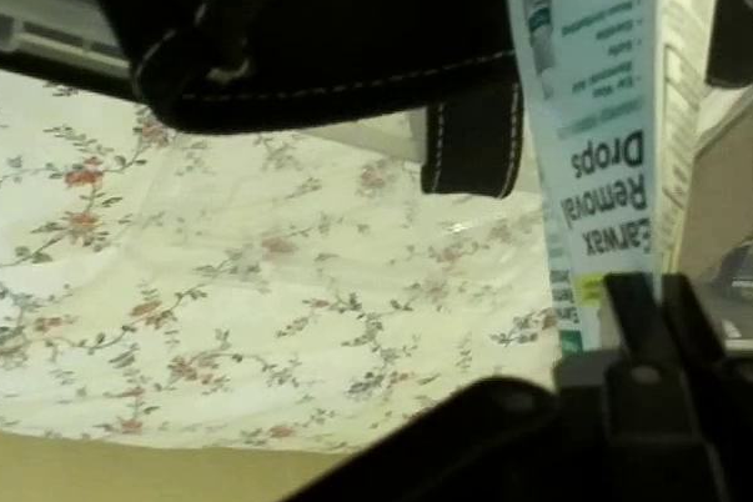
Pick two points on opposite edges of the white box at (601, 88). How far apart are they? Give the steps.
Physical size ≈ 3.6 cm
Edges: (522, 80), (703, 99)
Apparent size = √((703 − 522)² + (99 − 80)²) = 182 px
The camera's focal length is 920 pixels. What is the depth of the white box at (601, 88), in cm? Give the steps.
Depth = focal length × physical size / apparent size = 920 × 3.6 / 182 = 18.2 cm
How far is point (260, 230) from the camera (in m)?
0.706
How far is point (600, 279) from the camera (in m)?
0.171
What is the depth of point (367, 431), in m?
1.044
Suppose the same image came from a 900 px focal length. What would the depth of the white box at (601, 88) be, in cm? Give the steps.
Depth = focal length × physical size / apparent size = 900 × 3.6 / 182 = 17.8 cm
